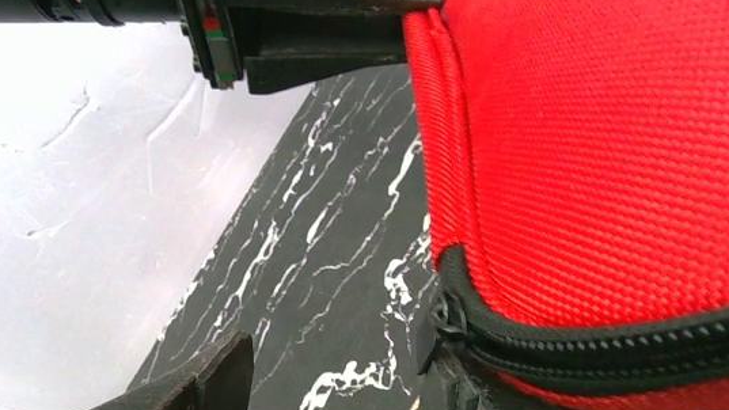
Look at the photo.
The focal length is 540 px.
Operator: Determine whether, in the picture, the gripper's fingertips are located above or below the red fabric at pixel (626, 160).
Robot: below
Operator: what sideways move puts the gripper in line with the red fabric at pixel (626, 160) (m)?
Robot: right 0.053
